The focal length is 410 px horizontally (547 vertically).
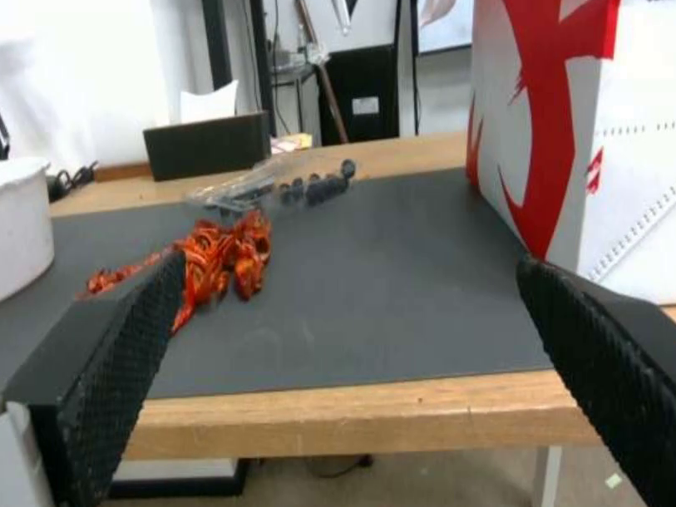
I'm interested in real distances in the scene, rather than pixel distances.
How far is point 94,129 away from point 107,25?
0.161 metres

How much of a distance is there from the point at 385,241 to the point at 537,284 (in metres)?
0.313

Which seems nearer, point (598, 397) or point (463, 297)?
point (598, 397)

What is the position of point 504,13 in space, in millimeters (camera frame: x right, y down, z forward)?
(139, -150, 339)

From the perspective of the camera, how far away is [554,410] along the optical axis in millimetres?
222

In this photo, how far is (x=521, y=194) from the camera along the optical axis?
1.145ft

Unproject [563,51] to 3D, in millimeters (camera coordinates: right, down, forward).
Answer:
(149, -101, 271)

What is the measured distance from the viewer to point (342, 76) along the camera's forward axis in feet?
8.980

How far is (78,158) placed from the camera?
859 millimetres

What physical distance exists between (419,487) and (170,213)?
934 millimetres

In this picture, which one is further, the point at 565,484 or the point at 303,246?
the point at 565,484

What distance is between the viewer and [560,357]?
10.7cm

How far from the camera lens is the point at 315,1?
2.561 m

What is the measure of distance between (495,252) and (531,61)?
129mm

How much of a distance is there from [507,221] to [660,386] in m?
0.352

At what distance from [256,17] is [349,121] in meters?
1.622

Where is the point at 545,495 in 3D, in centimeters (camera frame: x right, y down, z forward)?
(52.0, 45.8, 103.8)

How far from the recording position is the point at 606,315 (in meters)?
0.091

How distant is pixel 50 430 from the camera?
0.217 feet

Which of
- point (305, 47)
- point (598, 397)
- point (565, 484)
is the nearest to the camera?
point (598, 397)

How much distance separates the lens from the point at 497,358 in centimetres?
26.0

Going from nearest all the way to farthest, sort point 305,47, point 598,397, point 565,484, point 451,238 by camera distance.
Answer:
1. point 598,397
2. point 451,238
3. point 565,484
4. point 305,47
